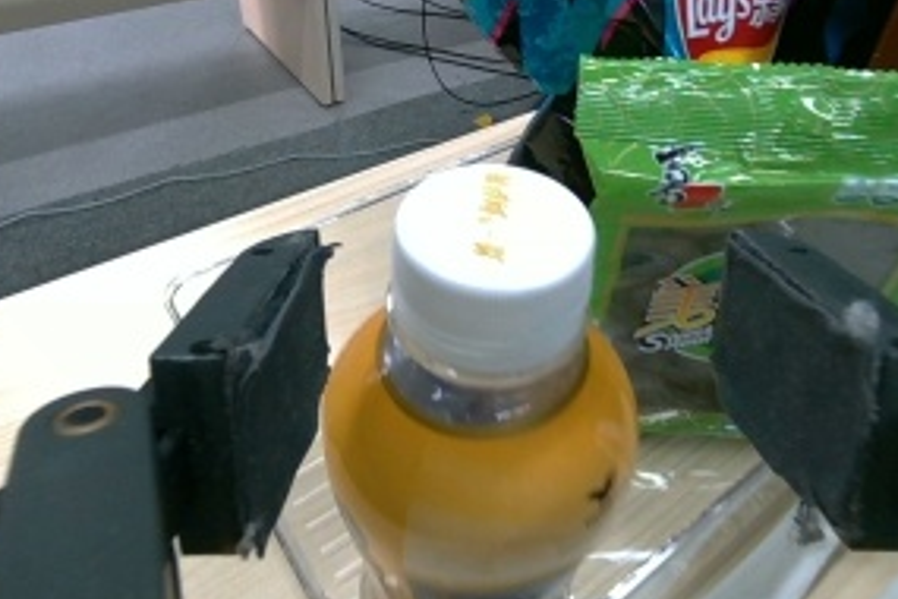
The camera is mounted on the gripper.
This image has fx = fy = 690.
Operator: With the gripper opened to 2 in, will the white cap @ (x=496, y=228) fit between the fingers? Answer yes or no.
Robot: yes
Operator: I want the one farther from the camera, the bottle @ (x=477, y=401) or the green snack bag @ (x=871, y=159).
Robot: the green snack bag
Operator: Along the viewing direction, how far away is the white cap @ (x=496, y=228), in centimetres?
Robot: 9.9 cm
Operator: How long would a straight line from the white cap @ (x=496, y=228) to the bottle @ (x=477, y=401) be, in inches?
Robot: 1.0 in
